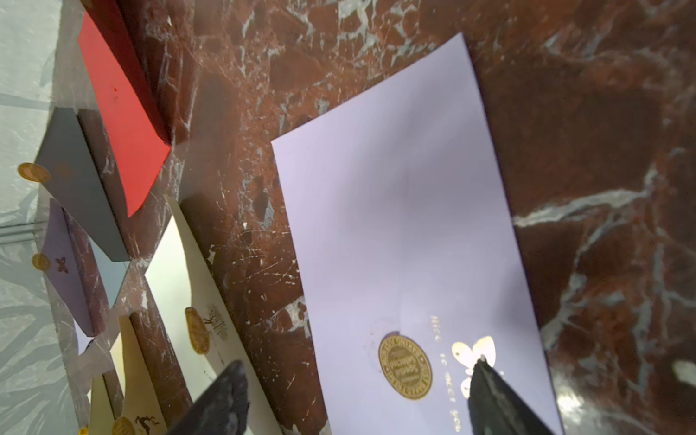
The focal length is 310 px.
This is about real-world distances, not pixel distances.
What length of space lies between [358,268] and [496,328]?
61 millimetres

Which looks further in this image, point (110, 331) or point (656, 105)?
point (110, 331)

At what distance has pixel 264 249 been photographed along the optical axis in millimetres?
192

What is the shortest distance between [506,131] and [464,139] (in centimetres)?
1.4

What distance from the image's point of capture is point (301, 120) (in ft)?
0.521

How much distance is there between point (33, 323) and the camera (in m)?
0.716

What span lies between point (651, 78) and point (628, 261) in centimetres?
4.6

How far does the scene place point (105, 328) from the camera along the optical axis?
44.5cm

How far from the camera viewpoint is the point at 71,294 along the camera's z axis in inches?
18.86

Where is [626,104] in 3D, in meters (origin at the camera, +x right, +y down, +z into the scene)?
(0.076, -0.029, 0.082)

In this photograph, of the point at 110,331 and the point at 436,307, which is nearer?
the point at 436,307

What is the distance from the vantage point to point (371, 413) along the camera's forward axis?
0.154m

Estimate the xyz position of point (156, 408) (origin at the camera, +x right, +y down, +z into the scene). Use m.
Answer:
(-0.196, 0.182, 0.339)

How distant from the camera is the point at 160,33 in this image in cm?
23.9

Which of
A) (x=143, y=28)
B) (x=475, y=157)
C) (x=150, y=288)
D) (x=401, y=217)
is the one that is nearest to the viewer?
(x=475, y=157)

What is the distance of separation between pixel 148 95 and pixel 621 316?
319 mm

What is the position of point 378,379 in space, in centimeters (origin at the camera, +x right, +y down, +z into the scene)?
(1.4, 6.9, 14.9)

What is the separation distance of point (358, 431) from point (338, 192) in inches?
4.35

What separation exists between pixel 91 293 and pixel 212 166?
0.401m

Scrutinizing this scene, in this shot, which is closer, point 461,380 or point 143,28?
point 461,380

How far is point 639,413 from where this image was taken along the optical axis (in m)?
0.091

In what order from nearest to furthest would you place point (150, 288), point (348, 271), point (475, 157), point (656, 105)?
1. point (656, 105)
2. point (475, 157)
3. point (348, 271)
4. point (150, 288)

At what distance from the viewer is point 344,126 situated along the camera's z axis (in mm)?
142
